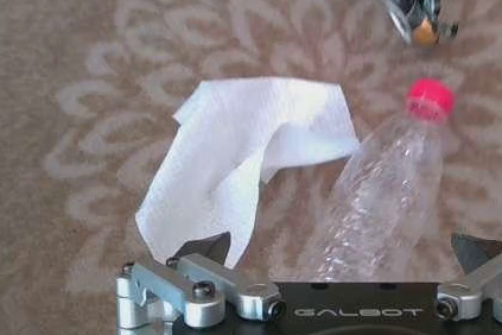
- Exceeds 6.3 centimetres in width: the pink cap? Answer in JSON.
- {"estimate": false}
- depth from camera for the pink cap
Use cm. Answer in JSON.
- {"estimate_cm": 31.4}
